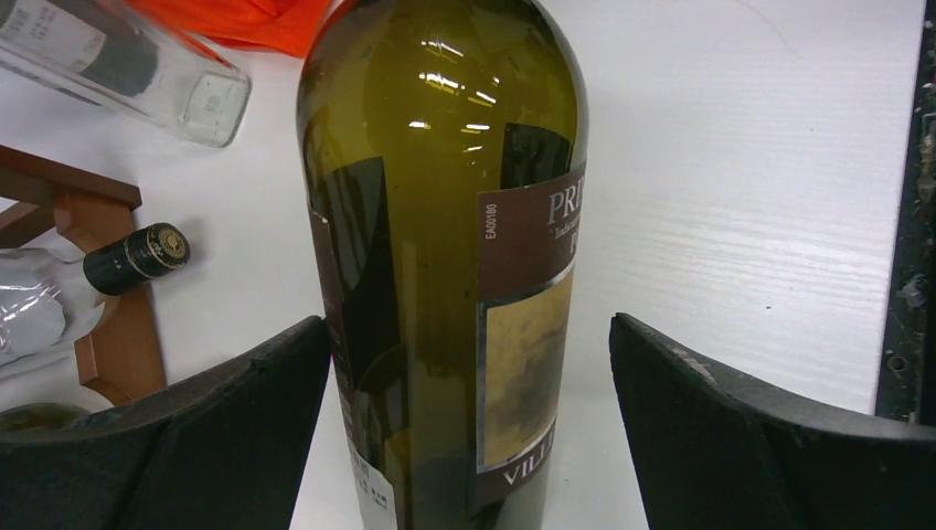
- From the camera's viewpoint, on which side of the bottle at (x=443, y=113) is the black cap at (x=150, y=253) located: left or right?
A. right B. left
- B.
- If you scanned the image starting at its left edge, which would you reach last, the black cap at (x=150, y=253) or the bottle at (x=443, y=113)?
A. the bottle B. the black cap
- A.
